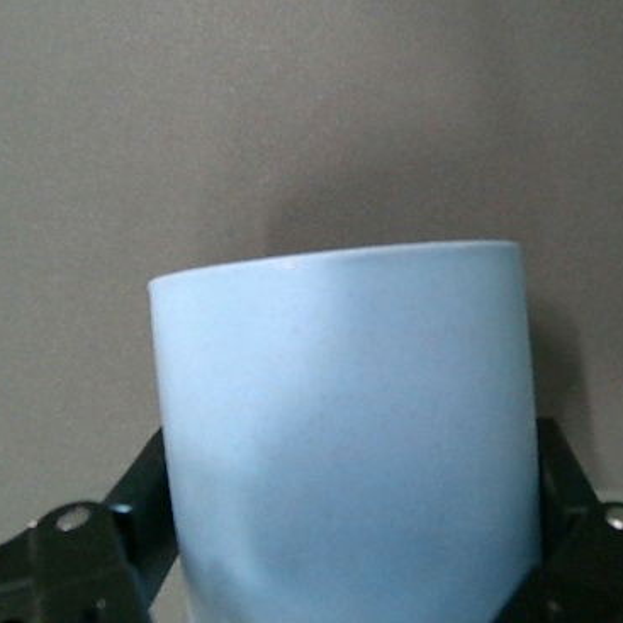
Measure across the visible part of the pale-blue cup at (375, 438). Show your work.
True span ≈ 6.5 cm
Opposite edges: (167, 457), (533, 425)
Span in pixels = √((533 - 167)² + (457 - 425)²) = 367 px
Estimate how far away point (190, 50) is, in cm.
18.8
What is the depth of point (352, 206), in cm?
18.3
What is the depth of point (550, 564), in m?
0.092
